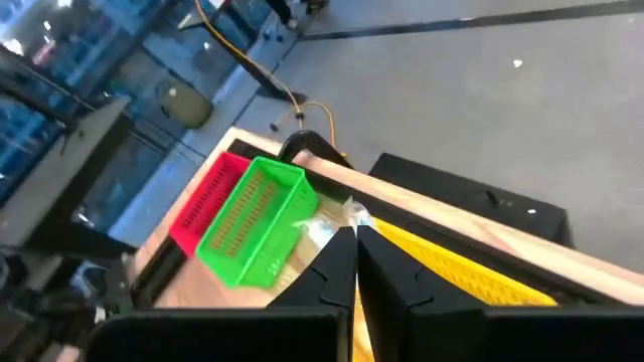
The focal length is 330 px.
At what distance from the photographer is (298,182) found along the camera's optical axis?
373mm

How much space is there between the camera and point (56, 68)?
9.093 feet

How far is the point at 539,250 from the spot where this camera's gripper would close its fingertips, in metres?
0.197

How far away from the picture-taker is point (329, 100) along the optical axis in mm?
2147

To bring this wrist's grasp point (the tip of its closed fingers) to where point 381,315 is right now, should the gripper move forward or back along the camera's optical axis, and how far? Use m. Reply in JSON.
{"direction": "back", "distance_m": 0.034}

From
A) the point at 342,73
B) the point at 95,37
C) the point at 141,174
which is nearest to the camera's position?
the point at 342,73

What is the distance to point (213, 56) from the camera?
11.134 feet

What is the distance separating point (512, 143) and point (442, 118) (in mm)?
354

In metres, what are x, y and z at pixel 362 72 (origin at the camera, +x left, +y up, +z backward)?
(-0.225, 0.694, -2.085)

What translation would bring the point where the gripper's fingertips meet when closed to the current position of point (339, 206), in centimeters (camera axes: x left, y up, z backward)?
(-0.4, -1.2, -28.2)

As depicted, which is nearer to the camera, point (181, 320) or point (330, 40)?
point (181, 320)

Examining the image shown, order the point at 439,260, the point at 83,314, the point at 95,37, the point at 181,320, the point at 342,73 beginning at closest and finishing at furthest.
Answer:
the point at 181,320 → the point at 439,260 → the point at 83,314 → the point at 342,73 → the point at 95,37

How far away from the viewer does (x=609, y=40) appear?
121.3 cm

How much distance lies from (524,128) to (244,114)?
2.209m

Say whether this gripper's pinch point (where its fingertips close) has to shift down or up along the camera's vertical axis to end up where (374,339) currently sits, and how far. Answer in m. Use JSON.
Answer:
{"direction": "down", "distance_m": 0.021}

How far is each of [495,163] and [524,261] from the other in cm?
112.2

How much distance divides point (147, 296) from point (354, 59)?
2039 mm

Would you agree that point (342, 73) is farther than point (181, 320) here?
Yes

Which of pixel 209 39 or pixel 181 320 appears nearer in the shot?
pixel 181 320

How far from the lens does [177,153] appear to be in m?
3.298

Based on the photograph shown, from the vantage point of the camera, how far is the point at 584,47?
1.261 meters

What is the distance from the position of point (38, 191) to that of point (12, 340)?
63.1 centimetres

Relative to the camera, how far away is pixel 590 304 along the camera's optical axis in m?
0.197

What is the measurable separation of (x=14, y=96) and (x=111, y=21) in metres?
2.338

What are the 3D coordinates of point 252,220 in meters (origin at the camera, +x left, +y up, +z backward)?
(0.107, -0.056, -0.459)

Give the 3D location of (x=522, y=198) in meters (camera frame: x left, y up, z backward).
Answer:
(-0.383, -0.034, -0.635)

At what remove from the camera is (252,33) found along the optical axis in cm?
340.6
